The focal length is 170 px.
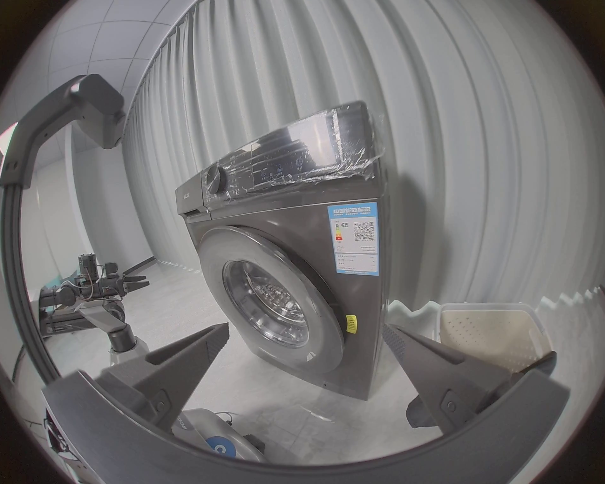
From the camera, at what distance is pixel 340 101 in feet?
1.952

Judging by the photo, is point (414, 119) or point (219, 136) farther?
point (219, 136)

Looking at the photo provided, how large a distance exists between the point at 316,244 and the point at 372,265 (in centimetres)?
9.3

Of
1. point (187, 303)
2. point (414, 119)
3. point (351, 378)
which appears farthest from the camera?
point (187, 303)

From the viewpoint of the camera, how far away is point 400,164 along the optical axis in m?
0.613

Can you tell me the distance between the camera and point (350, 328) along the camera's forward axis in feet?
1.014

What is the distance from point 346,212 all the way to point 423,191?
0.569 metres

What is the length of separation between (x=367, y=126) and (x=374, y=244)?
0.152 meters

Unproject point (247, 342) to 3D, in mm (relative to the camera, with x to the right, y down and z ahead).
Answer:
(-269, 493, 708)

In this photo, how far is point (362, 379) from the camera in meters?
0.381

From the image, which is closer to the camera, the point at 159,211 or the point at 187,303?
the point at 187,303

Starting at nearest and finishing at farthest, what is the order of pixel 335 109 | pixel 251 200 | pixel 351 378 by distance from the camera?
pixel 335 109 < pixel 251 200 < pixel 351 378

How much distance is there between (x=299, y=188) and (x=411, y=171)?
61.4 centimetres

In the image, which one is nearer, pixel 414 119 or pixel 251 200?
pixel 251 200

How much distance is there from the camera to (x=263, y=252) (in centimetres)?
28.2

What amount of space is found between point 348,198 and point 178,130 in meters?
1.723

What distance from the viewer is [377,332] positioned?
0.282m

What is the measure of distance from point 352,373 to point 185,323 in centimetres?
128.8

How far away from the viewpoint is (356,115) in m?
0.163

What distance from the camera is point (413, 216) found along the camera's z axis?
0.638 m

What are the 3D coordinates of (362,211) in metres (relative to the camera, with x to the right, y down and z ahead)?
(0.079, -0.041, 0.208)

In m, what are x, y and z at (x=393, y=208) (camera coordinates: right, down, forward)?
(0.403, -0.148, 0.667)

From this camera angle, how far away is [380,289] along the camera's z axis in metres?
0.243
